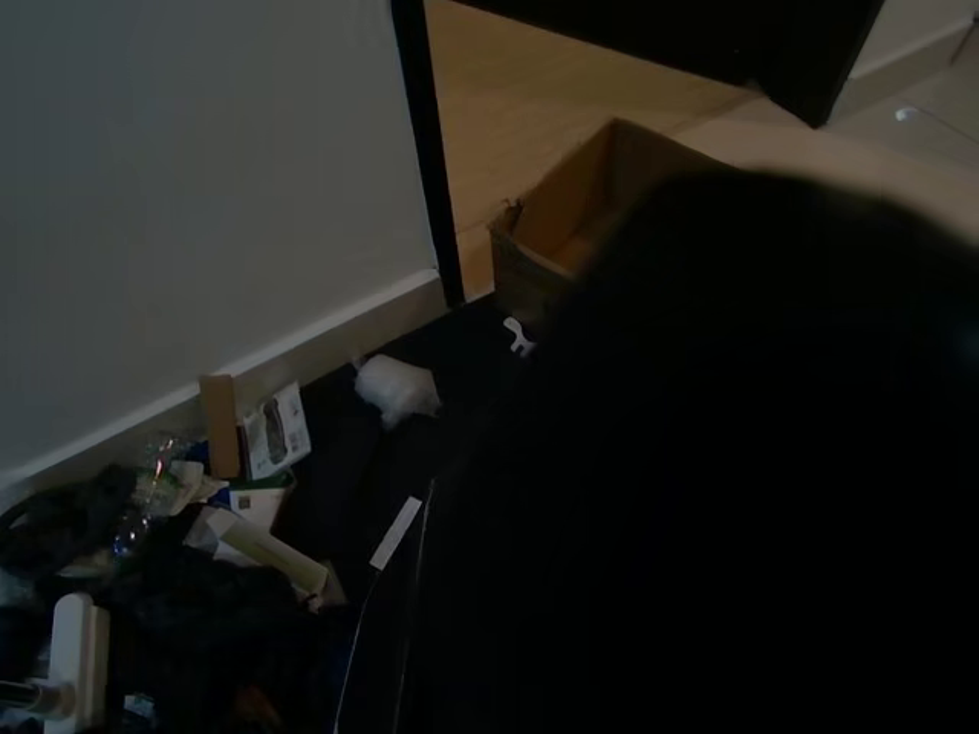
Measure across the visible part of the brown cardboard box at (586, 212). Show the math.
Physical size ~ 33.6 cm
Edge pixels: (496, 291), (671, 140)
Size in pixels = sqrt((671 - 496)**2 + (291 - 140)**2) = 231 px
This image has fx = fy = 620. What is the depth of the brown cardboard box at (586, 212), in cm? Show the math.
Distance from the camera = focal length * physical size / size in pixels = 620 * 33.6 / 231 = 90.2 cm
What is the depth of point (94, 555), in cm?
67.8
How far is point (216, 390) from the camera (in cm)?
77.0
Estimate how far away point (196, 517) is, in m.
0.73
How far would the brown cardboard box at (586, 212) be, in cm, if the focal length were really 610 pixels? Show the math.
Distance from the camera = focal length * physical size / size in pixels = 610 * 33.6 / 231 = 88.7 cm
